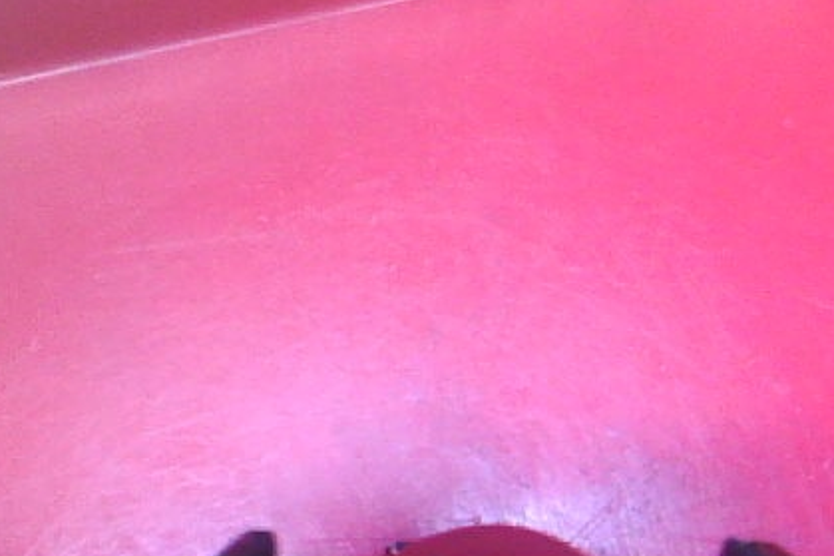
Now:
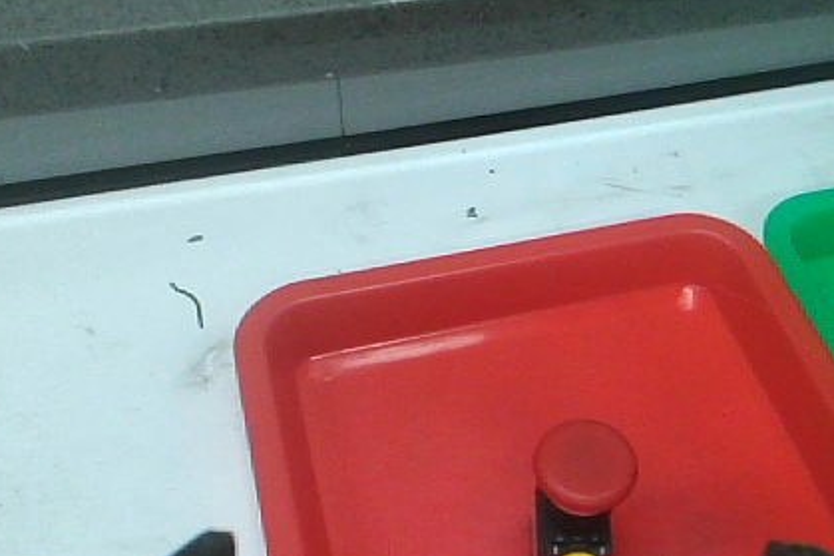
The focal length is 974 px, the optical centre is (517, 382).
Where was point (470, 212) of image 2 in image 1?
out of view
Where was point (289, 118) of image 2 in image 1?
out of view
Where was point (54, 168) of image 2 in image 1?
out of view
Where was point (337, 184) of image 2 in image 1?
out of view
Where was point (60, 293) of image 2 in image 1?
out of view
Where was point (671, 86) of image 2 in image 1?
out of view
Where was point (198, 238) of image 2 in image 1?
out of view
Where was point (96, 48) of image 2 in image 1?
out of view
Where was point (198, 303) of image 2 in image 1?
out of view
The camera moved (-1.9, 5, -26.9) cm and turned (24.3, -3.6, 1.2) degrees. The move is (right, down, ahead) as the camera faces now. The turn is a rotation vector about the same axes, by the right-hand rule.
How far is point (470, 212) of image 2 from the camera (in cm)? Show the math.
Same point in image 1: out of view, so can't triangulate
Estimated depth ≈ 54.0 cm
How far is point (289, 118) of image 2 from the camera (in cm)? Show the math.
Same point in image 1: out of view, so can't triangulate
Estimated depth ≈ 53.4 cm
